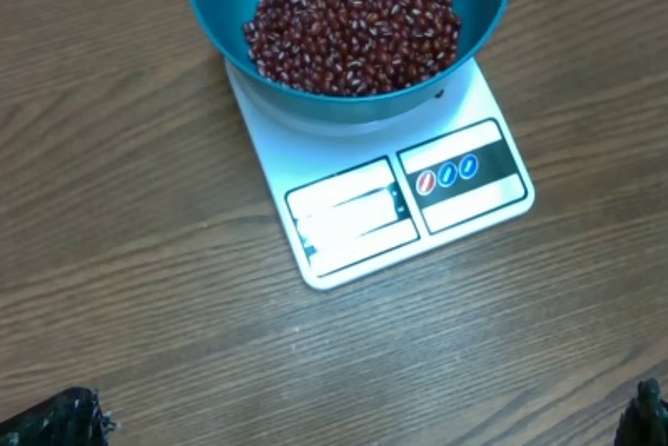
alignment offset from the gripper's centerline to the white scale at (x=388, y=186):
right: 11 millimetres and down: 50 millimetres
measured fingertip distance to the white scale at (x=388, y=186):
243 millimetres
